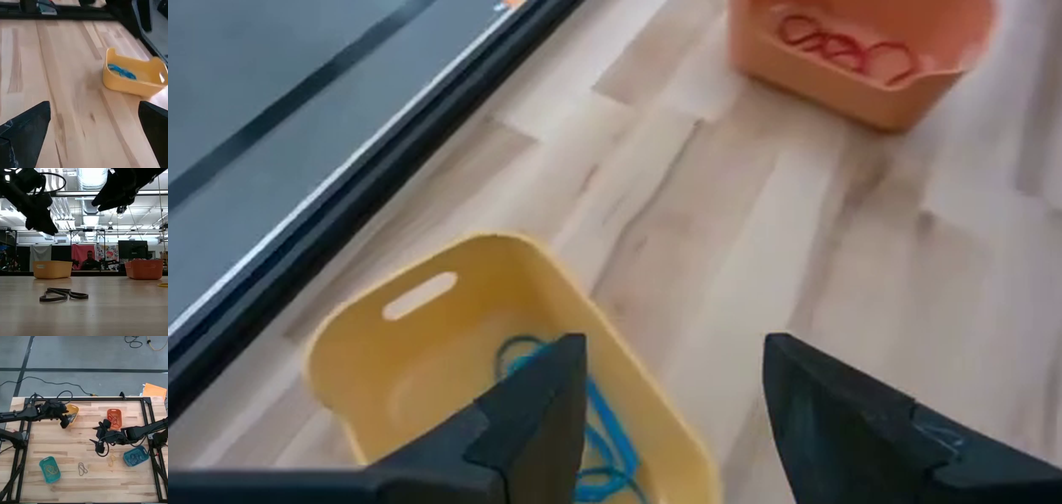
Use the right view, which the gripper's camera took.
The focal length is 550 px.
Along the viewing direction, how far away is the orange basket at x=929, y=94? About 314mm.
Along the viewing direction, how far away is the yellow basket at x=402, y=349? About 250mm.
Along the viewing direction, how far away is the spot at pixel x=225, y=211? About 1360mm.
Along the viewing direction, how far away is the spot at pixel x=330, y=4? About 1770mm.
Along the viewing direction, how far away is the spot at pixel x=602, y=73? About 375mm.
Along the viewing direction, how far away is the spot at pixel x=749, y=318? About 283mm.
